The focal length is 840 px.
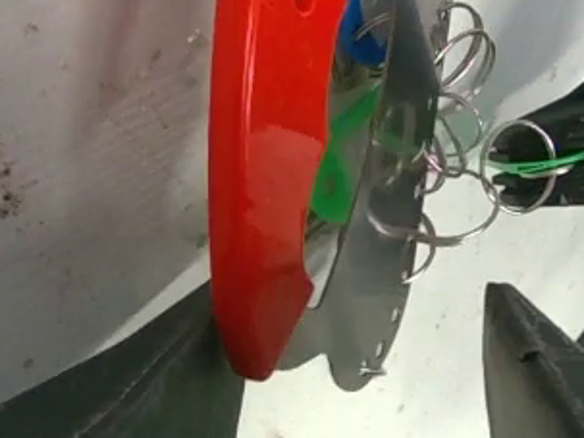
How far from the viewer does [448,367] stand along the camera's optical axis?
29.4cm

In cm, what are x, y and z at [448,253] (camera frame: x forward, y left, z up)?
(25.8, -4.9, -1.1)

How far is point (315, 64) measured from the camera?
0.122m

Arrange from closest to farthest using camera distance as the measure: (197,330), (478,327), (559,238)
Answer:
(197,330) → (478,327) → (559,238)

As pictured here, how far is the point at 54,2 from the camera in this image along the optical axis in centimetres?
11.8

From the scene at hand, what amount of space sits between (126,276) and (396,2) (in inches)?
2.96

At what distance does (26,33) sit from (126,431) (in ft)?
0.192

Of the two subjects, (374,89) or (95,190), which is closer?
(95,190)

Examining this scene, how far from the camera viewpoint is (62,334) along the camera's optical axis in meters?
0.143

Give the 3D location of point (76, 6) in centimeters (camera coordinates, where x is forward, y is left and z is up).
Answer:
(12.1, 3.0, 3.0)

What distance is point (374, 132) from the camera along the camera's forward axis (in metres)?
0.166

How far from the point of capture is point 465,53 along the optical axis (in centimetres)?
21.8

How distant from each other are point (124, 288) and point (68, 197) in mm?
24

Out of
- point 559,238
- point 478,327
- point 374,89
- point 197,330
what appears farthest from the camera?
point 559,238

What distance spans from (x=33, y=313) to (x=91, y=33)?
4.5cm

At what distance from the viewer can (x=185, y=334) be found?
0.377 ft

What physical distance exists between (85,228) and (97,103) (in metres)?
0.021

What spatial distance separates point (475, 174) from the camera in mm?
250

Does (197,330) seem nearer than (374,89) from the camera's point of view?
Yes

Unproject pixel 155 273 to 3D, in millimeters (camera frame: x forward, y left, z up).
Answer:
(155, 24, -10)

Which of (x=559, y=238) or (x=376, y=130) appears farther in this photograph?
(x=559, y=238)

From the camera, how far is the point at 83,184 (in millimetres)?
134

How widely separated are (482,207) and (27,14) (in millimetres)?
182
